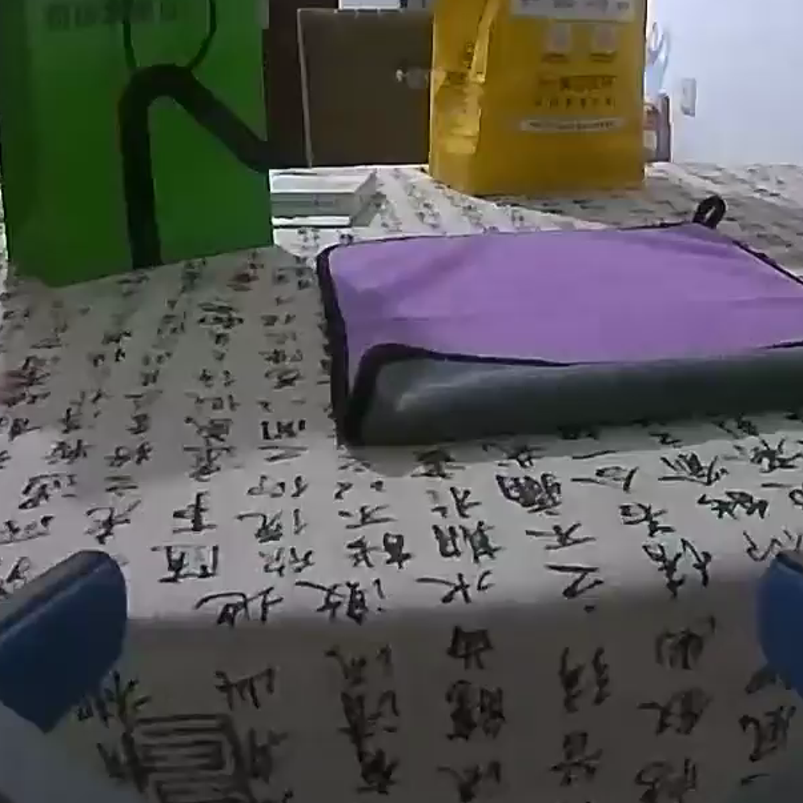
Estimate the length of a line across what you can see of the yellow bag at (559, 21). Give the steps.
True size: about 19.2 cm
Endpoints: (434, 18), (643, 24)
Apparent size = sqrt((643 - 434)^2 + (24 - 18)^2) = 209 px
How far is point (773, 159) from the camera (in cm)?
187.6
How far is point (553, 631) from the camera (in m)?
0.28
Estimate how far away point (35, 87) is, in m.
0.57
